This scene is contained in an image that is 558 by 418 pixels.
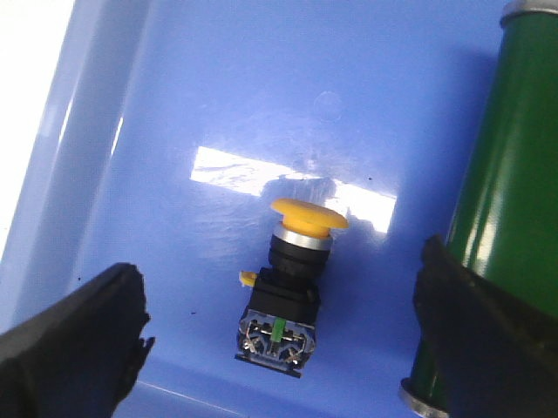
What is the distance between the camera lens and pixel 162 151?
0.236 m

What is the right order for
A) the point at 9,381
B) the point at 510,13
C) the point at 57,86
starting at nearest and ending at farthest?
the point at 9,381, the point at 510,13, the point at 57,86

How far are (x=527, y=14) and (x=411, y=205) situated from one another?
0.334 feet

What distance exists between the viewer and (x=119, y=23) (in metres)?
0.221

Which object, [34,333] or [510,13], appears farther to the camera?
[510,13]

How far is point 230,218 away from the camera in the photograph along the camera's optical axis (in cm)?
23.4

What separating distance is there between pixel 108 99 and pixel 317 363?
17.9 cm

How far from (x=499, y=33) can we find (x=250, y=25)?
131 mm

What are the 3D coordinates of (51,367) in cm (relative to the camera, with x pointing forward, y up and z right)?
(7.5, -3.1, -4.0)

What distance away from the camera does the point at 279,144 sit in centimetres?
23.3

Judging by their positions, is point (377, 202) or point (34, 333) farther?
point (377, 202)

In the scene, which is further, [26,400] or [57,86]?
[57,86]

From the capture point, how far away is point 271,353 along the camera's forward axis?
20.3cm

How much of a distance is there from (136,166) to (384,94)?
0.462 feet

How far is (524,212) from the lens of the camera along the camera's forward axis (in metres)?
0.159

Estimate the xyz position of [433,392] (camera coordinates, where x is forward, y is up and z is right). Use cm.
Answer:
(16.1, -7.6, 5.8)

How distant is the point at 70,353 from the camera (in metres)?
0.081

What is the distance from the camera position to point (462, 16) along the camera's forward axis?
0.227 metres

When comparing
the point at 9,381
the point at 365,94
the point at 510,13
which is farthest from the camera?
the point at 365,94

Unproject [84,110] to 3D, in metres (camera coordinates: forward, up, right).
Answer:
(0.215, 0.040, -0.098)

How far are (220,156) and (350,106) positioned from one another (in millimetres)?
76

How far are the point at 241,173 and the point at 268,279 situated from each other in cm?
6.1

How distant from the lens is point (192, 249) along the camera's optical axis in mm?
234
